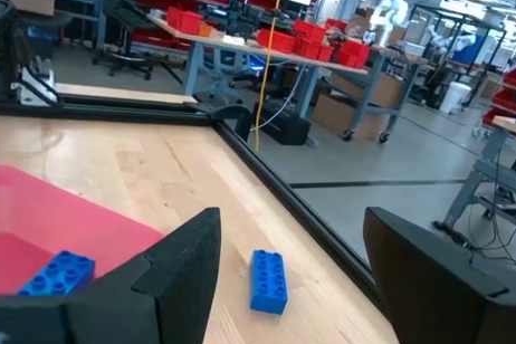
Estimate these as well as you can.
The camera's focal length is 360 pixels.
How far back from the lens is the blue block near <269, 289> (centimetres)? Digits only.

34

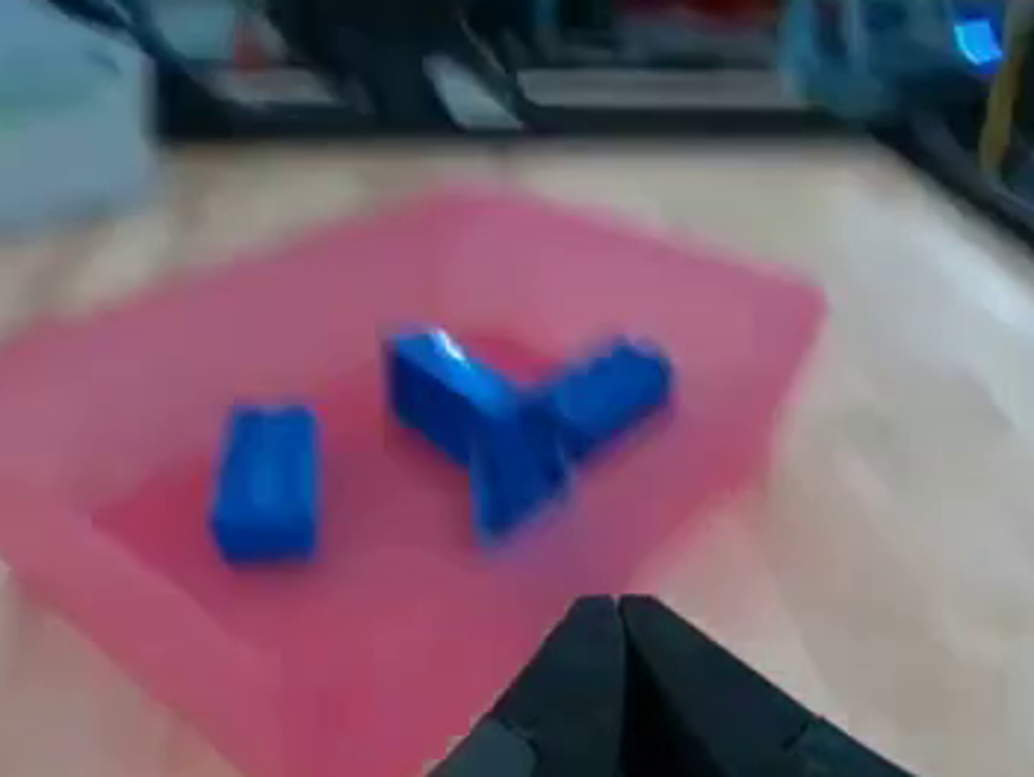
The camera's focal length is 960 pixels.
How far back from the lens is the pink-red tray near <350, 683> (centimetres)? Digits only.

20

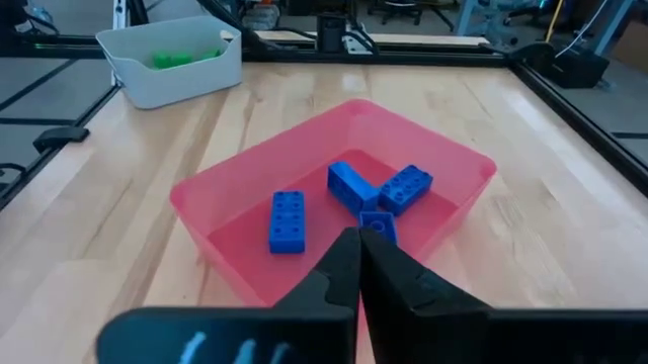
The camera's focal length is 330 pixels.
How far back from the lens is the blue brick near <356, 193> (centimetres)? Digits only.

32

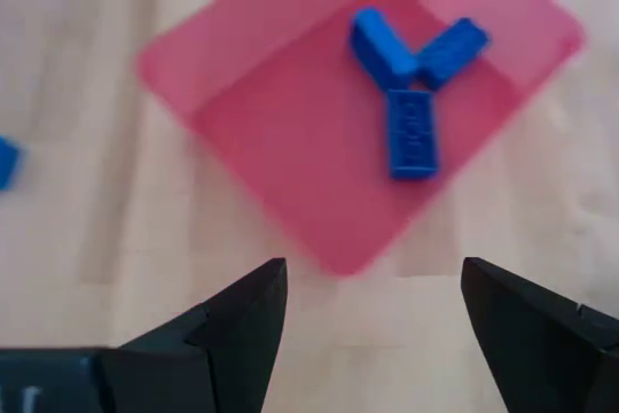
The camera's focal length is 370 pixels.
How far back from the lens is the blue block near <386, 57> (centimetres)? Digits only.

27

